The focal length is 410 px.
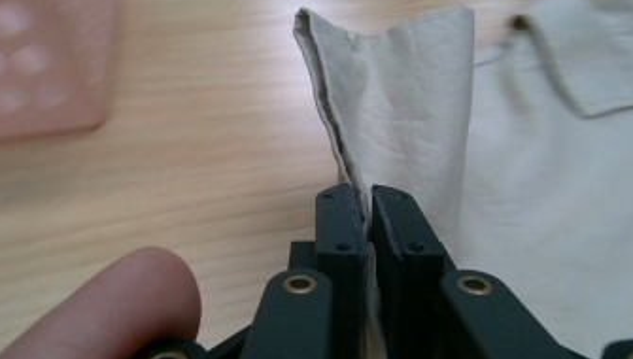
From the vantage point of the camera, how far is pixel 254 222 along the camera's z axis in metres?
0.153

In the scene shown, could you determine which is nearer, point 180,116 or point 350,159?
point 350,159

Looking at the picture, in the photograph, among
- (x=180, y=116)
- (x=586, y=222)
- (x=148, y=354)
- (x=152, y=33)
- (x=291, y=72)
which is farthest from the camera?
(x=152, y=33)

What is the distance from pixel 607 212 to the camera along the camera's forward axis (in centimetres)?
15.8

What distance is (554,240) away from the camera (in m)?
0.143

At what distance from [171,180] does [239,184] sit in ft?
0.090

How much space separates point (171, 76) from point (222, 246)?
11.1 centimetres

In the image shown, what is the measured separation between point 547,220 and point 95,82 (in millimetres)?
191

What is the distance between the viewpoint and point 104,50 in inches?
7.97

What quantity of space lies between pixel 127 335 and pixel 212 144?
12.9 centimetres

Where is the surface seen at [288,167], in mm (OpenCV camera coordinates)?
(-12, -5, 172)

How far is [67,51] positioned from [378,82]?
11.9 cm

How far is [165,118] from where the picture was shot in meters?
0.191

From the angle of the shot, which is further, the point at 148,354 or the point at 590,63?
the point at 590,63

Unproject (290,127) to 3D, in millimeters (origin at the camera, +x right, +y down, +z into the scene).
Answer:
(-12, -24, 190)

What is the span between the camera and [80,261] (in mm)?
139

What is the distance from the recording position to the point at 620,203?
161 mm

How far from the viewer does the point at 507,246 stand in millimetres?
140

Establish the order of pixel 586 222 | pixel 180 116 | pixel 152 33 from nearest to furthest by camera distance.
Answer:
1. pixel 586 222
2. pixel 180 116
3. pixel 152 33

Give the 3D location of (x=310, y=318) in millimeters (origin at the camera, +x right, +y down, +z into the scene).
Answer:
(-1, 22, 63)

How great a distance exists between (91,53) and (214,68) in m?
0.060

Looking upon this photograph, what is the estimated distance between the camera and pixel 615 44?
9.50 inches
